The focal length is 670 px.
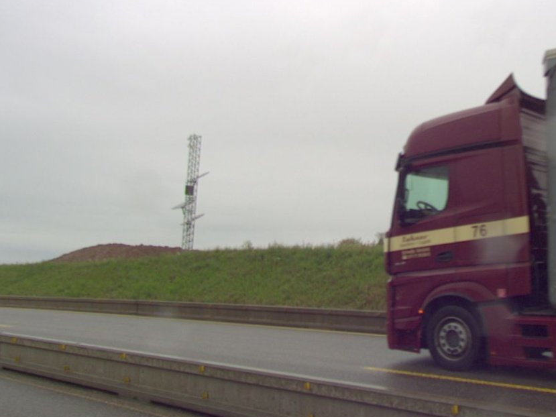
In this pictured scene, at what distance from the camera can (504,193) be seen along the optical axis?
8.55 m

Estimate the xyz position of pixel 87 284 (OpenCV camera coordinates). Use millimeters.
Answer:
(-10509, 4201, 38925)

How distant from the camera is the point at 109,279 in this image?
126ft

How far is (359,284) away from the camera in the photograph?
81.0 ft

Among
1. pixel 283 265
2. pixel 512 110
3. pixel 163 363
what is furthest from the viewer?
pixel 283 265

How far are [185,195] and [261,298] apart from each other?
91.6 ft

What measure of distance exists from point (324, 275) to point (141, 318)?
330 inches

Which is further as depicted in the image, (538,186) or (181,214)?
(181,214)

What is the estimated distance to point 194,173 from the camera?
54798mm

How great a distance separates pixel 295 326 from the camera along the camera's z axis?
16.3m

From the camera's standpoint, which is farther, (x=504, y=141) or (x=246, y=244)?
(x=246, y=244)

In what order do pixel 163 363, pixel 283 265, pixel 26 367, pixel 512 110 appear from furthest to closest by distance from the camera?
pixel 283 265 → pixel 163 363 → pixel 26 367 → pixel 512 110

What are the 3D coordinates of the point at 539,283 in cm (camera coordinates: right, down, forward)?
(327, 90, 800)

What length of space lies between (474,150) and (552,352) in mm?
2831

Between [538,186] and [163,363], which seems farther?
[163,363]

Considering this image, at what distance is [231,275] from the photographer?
103 ft

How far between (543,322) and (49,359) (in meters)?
6.39

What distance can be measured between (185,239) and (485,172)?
151ft

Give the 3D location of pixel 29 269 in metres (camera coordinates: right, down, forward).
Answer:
(-16.45, 4.08, 47.35)

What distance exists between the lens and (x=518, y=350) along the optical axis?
8.71m

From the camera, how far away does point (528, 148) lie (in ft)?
27.1

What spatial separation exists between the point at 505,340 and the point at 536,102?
3.03m

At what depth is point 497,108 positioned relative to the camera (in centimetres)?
879
